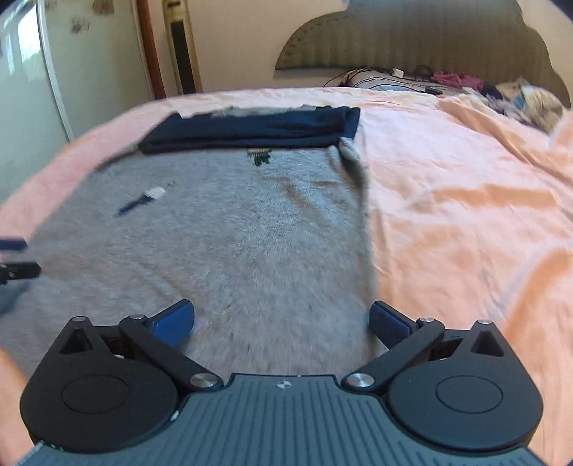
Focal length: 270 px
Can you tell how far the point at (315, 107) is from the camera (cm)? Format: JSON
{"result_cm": 46.7}
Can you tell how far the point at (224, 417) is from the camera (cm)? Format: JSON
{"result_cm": 4.4}
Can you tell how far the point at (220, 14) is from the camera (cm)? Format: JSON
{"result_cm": 100.3}
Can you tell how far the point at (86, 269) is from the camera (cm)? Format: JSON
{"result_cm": 19.5}
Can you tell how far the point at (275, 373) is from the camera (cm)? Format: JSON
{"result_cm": 12.6}
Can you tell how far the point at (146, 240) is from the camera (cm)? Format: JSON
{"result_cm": 21.7}
